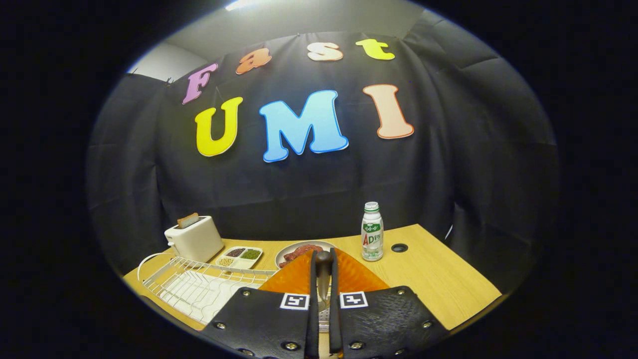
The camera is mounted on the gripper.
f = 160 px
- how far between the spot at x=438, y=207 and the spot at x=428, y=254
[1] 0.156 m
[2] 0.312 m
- 2
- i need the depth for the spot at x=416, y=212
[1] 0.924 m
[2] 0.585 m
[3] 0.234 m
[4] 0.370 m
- 2
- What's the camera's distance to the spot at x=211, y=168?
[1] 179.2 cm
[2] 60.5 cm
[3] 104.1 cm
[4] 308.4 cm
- 2
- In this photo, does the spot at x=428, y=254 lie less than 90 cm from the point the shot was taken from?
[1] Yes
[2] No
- 1
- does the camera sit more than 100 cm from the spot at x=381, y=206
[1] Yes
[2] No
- 2
